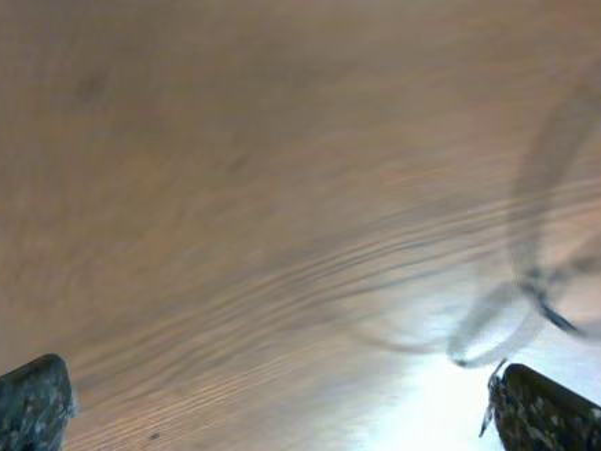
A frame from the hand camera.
For this photo, is point (x=79, y=326) or point (x=304, y=101) closer to the camera?
A. point (x=304, y=101)
B. point (x=79, y=326)
Answer: B
dist point (x=6, y=6) to point (x=179, y=209)?
A. 50.5 centimeters
B. 26.4 centimeters
C. 13.8 centimeters
D. 7.2 centimeters
Answer: C
Okay, point (x=381, y=135) versus point (x=6, y=6): which one's closer to the camera?
A. point (x=381, y=135)
B. point (x=6, y=6)
Answer: B
Is point (x=179, y=209) or point (x=541, y=297) the nearer one?
A. point (x=179, y=209)
B. point (x=541, y=297)
Answer: A
Find the distance between point (x=117, y=83) and the camera.
A. 24.6 centimeters
B. 51.7 centimeters
Answer: A
What's the straight distance from point (x=117, y=83) over to point (x=79, y=326)?
A. 25.5 centimeters
B. 13.3 centimeters
C. 6.9 centimeters
Answer: B
What is the distance between point (x=304, y=101) and point (x=541, y=297), measured point to point?
A. 24.3 centimeters
B. 54.8 centimeters
C. 36.5 centimeters
D. 82.3 centimeters
Answer: A
